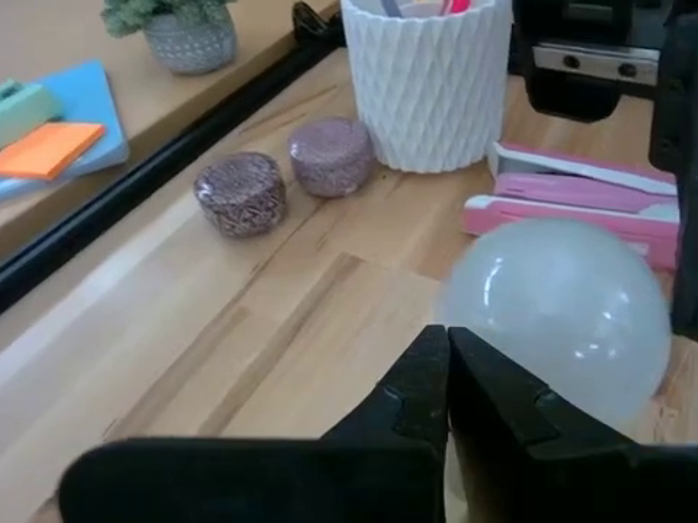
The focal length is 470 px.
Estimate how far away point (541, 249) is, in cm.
12.5
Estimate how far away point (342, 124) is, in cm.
36.5
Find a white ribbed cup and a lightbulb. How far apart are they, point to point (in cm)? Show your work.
White ribbed cup: at (428, 60), depth ≈ 30.2 cm
Lightbulb: at (550, 291), depth ≈ 11.7 cm
Difference in the image plane ≈ 13.9 cm
Depth difference = 30.2 - 11.7 = 18.5 cm
Straight-line distance = √(difference in the image plane² + depth difference²) = √(13.9² + 18.5²) = 23.1 cm
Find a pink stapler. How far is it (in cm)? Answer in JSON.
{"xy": [550, 186], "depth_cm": 32.2}
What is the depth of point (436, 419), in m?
0.064
